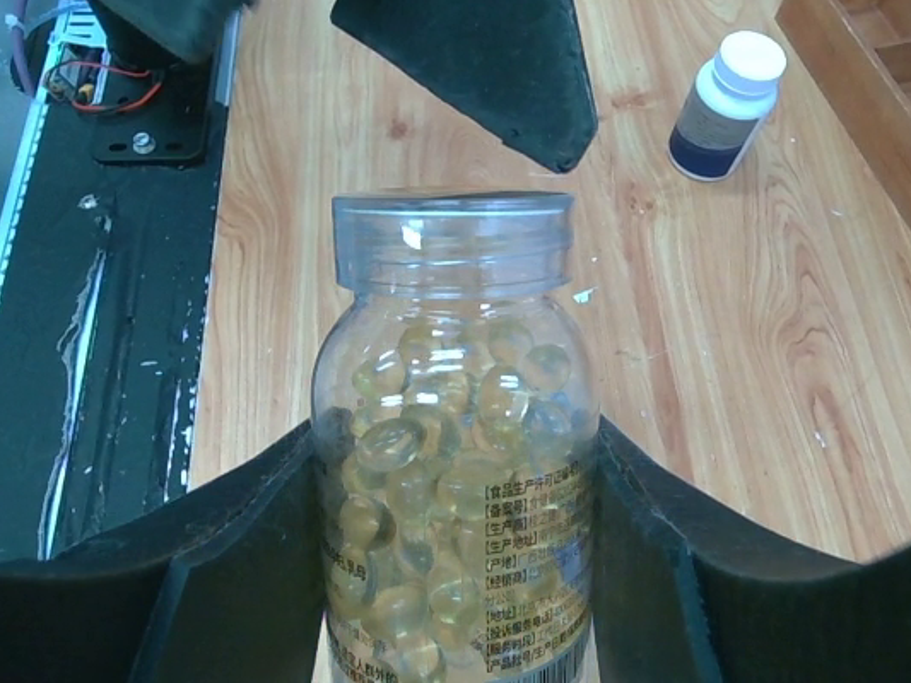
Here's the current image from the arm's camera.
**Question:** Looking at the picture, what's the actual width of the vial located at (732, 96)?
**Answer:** It's about 4.5 cm across.

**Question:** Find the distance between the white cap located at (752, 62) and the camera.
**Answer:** Its depth is about 38.0 cm.

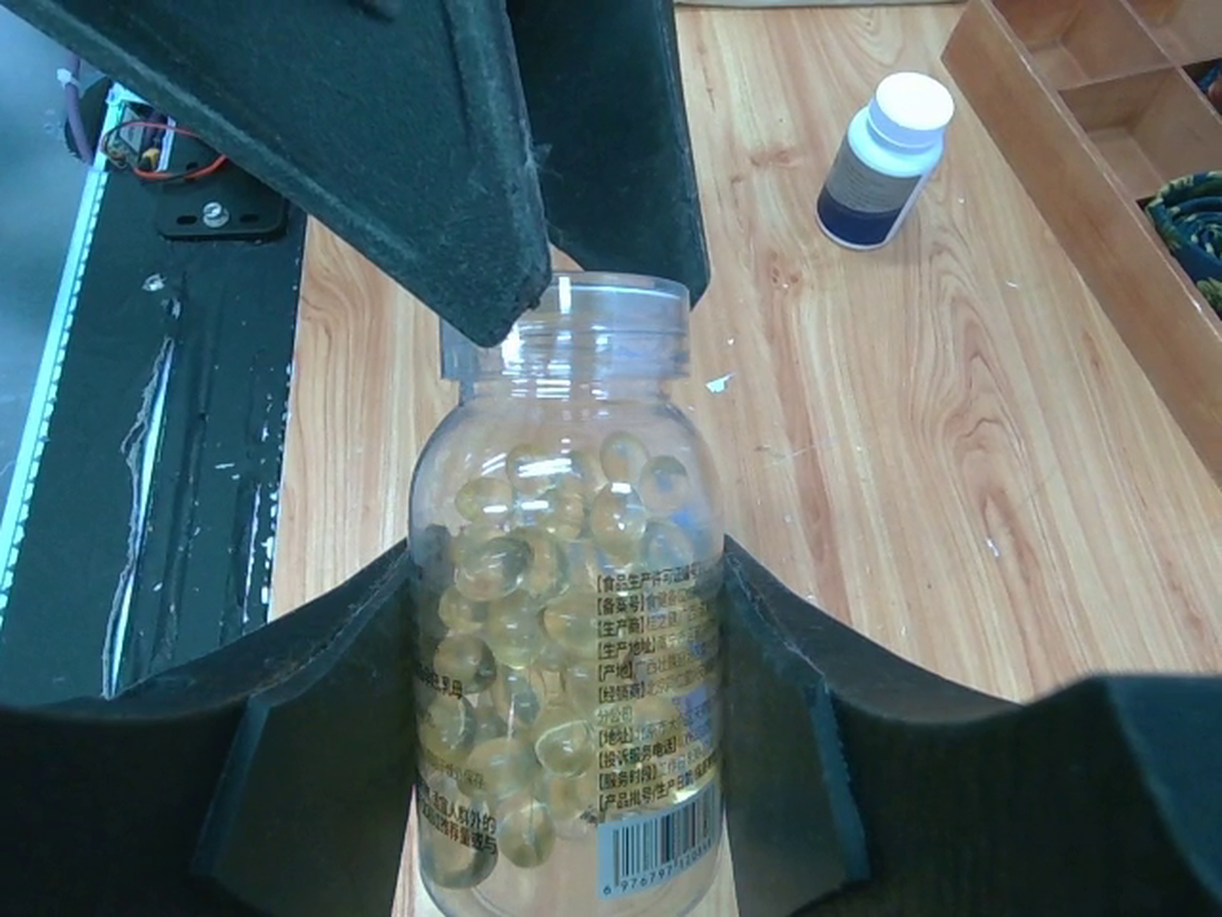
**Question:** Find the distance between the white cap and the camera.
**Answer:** Its depth is about 36.3 cm.

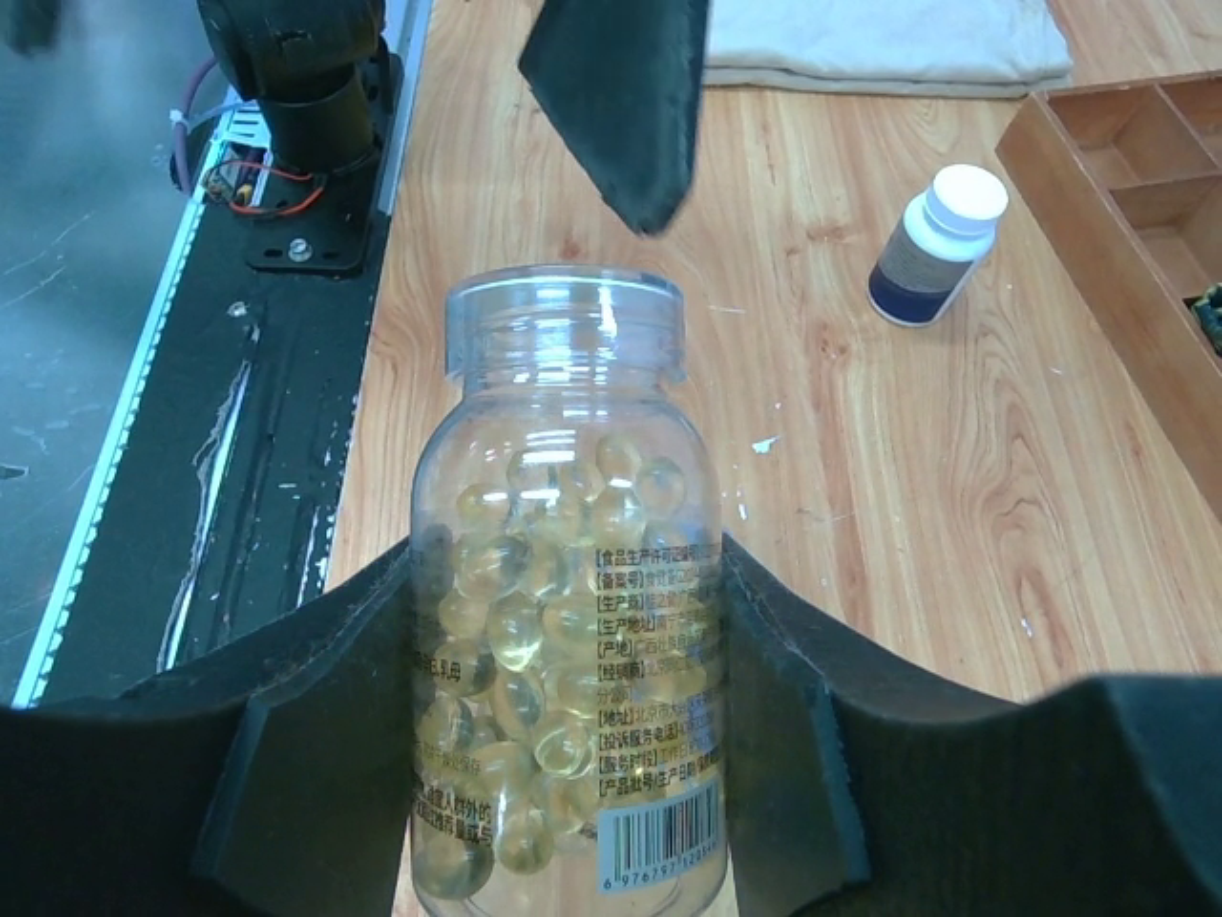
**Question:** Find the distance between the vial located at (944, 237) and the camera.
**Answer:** Its depth is about 39.3 cm.

